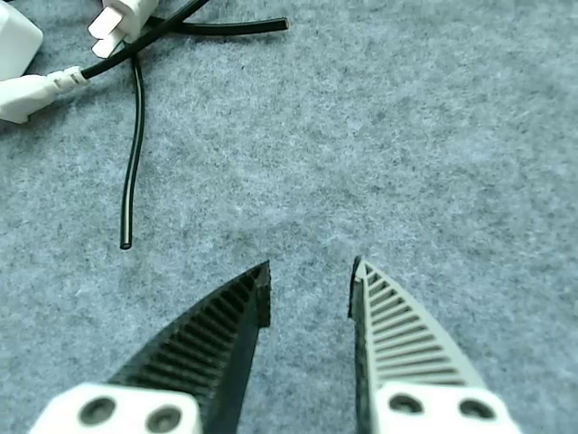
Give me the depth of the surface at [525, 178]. 0.137 meters.
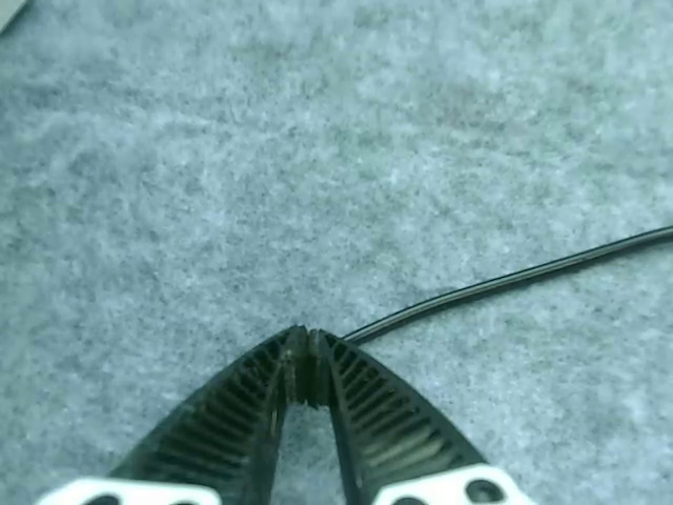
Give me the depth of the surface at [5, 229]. 0.135 meters.
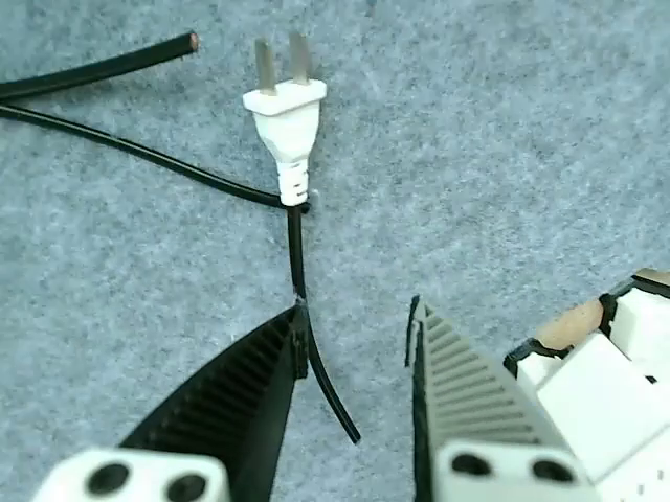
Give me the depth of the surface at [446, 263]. 0.197 meters.
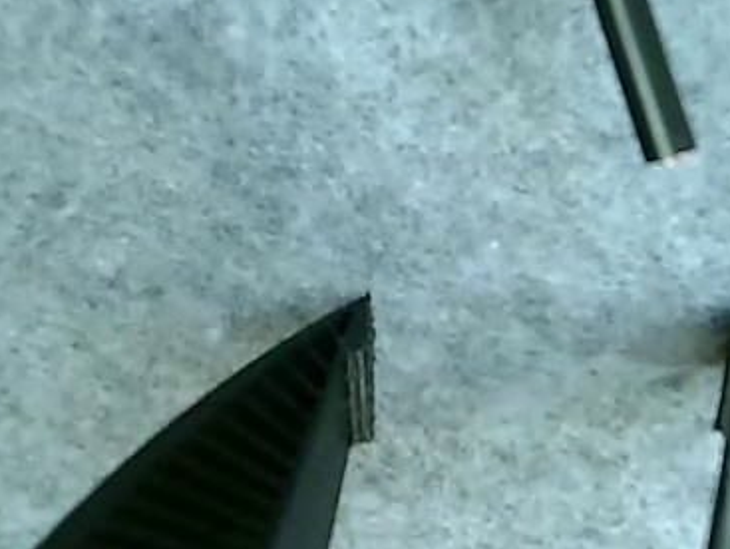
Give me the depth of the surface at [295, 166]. 0.111 meters.
